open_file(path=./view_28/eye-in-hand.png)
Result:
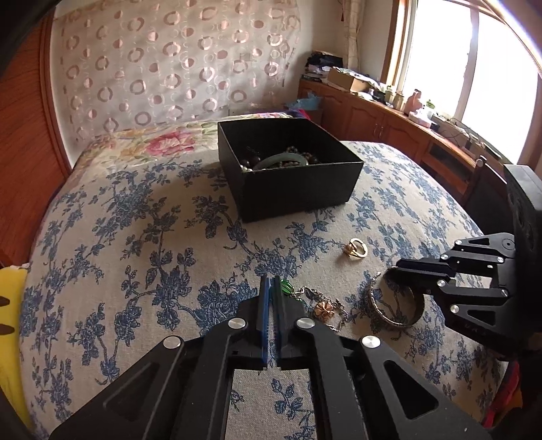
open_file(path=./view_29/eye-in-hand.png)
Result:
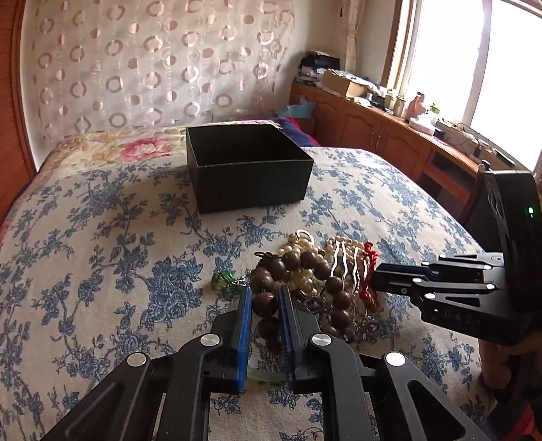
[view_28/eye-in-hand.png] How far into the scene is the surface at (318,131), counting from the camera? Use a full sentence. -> In camera coordinates, the surface at (318,131) has a depth of 24.6 centimetres.
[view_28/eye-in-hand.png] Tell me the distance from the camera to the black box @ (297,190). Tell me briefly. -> The depth of the black box @ (297,190) is 18.7 centimetres.
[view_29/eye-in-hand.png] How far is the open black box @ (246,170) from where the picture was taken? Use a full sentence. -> The z-distance from the camera to the open black box @ (246,170) is 23.4 centimetres.
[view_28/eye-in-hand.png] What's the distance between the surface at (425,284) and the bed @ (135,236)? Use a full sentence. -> The 3D distance between the surface at (425,284) and the bed @ (135,236) comes to 26.5 centimetres.
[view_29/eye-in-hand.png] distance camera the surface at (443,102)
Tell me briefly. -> The surface at (443,102) sits 129.5 centimetres from the camera.
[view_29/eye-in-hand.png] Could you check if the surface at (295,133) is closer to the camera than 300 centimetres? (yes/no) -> Yes
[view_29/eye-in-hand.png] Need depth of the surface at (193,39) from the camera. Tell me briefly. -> The depth of the surface at (193,39) is 145.6 centimetres.
